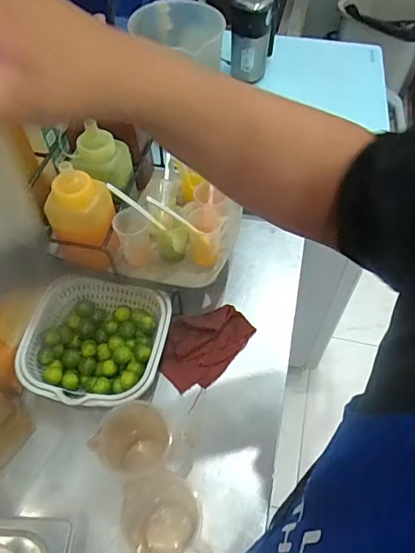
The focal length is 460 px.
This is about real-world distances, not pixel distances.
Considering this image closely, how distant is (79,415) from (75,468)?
0.076 m

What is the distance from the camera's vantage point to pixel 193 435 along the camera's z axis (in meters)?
0.684

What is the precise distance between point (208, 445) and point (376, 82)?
100.8 centimetres

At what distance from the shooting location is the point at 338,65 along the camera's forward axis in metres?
1.175

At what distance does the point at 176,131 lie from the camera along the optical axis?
1.093ft

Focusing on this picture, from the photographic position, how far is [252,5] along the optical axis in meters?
0.974

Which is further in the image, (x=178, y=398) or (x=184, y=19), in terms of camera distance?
(x=184, y=19)

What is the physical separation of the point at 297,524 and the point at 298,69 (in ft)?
3.626

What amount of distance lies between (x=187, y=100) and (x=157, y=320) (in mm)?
460

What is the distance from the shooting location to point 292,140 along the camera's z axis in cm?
35.6

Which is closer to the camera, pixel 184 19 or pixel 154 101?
pixel 154 101

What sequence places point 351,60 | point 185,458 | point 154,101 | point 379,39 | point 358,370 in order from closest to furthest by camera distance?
1. point 154,101
2. point 185,458
3. point 351,60
4. point 358,370
5. point 379,39

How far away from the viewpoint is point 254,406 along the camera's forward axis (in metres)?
0.730

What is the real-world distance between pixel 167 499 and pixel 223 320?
285 mm

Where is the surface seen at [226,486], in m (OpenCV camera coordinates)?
(0.026, 0.297, 0.654)

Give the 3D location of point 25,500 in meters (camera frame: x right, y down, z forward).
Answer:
(-0.252, 0.311, 0.648)

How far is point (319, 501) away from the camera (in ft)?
1.118

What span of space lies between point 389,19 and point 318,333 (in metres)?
1.561

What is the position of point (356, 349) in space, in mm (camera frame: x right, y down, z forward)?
(514, 251, 1582)

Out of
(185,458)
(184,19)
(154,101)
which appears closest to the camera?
(154,101)

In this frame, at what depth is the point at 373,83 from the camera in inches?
46.81

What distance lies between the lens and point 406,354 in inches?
12.62

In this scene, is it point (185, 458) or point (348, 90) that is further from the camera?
point (348, 90)
